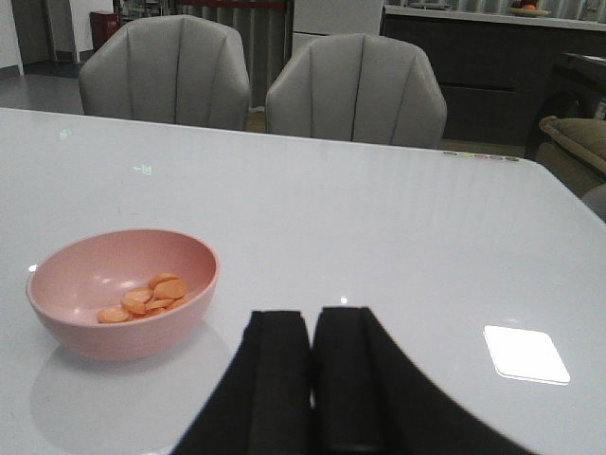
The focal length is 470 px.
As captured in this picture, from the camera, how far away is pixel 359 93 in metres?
1.298

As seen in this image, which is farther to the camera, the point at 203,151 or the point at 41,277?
the point at 203,151

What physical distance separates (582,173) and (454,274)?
3.554 feet

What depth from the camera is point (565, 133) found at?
1.472 meters

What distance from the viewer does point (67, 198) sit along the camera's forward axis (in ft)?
1.961

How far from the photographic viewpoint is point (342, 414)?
75 millimetres

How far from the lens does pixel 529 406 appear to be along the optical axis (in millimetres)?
345

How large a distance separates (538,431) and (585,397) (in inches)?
2.45

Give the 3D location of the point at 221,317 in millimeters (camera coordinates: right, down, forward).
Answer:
(-69, 88, 407)

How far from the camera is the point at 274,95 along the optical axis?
1227 millimetres

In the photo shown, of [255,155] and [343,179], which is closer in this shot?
[343,179]

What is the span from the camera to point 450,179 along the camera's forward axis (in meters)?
0.767

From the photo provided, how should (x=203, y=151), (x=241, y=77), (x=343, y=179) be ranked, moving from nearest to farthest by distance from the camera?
1. (x=343, y=179)
2. (x=203, y=151)
3. (x=241, y=77)

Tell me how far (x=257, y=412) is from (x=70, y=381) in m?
0.313

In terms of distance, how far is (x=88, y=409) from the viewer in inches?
12.29

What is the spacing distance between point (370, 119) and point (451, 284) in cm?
87.6

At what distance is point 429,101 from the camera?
1.186m

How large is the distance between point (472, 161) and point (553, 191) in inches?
6.01

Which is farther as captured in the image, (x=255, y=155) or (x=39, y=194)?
(x=255, y=155)

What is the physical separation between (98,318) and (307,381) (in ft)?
1.109

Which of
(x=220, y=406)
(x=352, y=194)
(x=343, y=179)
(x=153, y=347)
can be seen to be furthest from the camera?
(x=343, y=179)

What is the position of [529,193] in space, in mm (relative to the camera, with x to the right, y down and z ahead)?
(359, -35, 735)

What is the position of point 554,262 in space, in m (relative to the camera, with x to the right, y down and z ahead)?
(0.294, 0.053, 0.544)
